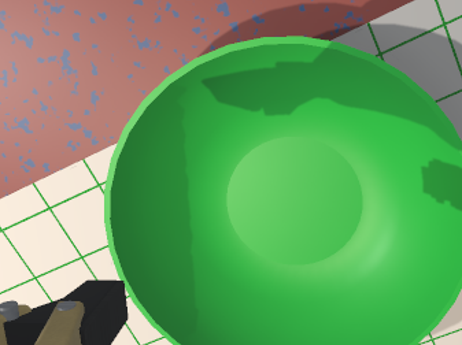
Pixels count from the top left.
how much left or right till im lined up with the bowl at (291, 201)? Just about 10mm left.
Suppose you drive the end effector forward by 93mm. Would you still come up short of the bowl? yes
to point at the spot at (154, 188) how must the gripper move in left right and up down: Translate 81mm left and 2mm up.
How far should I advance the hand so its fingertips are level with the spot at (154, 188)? Looks like 123mm.
